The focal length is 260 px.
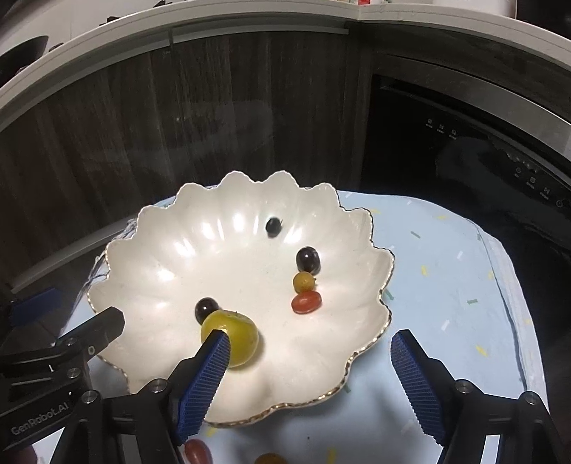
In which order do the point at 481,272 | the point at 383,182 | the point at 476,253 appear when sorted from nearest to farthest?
the point at 481,272 < the point at 476,253 < the point at 383,182

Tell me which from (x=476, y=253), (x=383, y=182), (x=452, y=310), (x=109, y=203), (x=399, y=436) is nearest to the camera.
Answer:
(x=399, y=436)

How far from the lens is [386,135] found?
52.0 cm

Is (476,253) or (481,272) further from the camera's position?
(476,253)

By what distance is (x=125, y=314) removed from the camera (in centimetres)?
21.4

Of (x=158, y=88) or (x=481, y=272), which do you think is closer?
(x=481, y=272)

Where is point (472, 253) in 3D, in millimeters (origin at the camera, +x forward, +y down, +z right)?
(279, 22, 243)

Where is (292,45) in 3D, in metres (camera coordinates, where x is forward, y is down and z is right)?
(0.422, -0.371, 0.005)

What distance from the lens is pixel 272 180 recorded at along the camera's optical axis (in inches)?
12.74

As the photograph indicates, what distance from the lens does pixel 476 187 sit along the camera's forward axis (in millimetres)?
360

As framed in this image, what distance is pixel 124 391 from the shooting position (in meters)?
0.18

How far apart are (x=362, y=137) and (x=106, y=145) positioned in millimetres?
558

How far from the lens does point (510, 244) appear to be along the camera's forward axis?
0.33 metres

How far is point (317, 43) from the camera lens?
0.44 m

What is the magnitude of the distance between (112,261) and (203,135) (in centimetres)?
31.8

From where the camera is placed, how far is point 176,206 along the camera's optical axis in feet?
1.00

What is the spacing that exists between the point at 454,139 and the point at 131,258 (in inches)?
20.08

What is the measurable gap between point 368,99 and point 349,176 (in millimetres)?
233

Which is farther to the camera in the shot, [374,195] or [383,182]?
[383,182]

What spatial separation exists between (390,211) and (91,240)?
1.929 ft

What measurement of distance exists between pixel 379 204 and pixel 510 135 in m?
0.25

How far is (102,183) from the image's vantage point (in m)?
0.42

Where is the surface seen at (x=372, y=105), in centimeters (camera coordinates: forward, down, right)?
(52.0, -29.2, 18.7)
